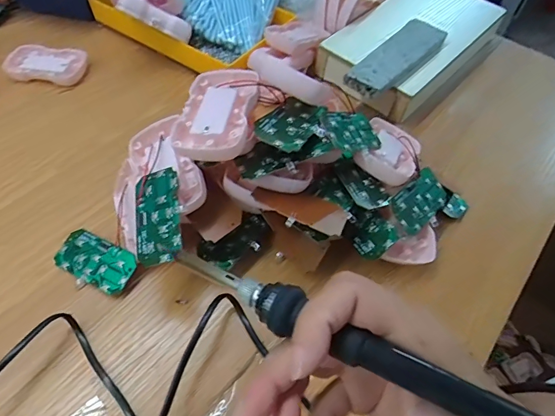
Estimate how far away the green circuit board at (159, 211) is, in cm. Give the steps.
Edge pixels: (154, 172), (160, 264)
Actual span ≈ 6.9 cm
Span in pixels = √((160 − 154)² + (264 − 172)²) = 92 px
Focal length ≈ 400 px
Distance = focal length × actual span ÷ span in pixels = 400 × 6.9 ÷ 92 = 30.0 cm
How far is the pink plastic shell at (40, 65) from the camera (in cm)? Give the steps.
Edge pixels: (3, 60), (86, 70)
Actual span ≈ 10.3 cm
Span in pixels = √((86 − 3)² + (70 − 60)²) = 84 px
Distance = focal length × actual span ÷ span in pixels = 400 × 10.3 ÷ 84 = 49.0 cm
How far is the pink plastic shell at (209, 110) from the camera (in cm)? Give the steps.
Edge pixels: (214, 70), (214, 161)
Actual span ≈ 6.9 cm
Span in pixels = 161 − 70 = 91 px
Distance = focal length × actual span ÷ span in pixels = 400 × 6.9 ÷ 91 = 30.3 cm
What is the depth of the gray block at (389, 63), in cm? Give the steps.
Edge pixels: (355, 91), (435, 26)
Actual span ≈ 12.0 cm
Span in pixels = √((435 − 355)² + (91 − 26)²) = 103 px
Distance = focal length × actual span ÷ span in pixels = 400 × 12.0 ÷ 103 = 46.6 cm
